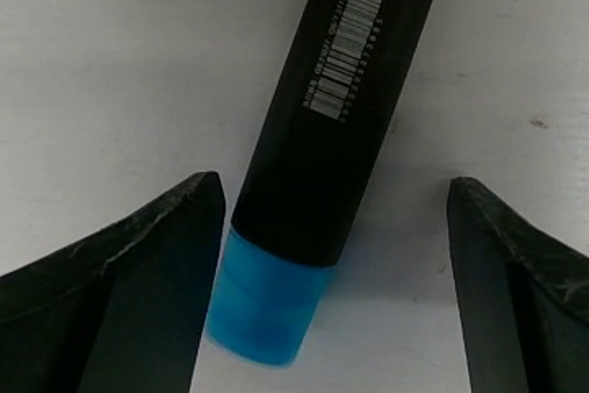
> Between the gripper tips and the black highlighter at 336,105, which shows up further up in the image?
the black highlighter at 336,105
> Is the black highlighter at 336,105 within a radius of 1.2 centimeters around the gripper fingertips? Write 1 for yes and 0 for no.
0
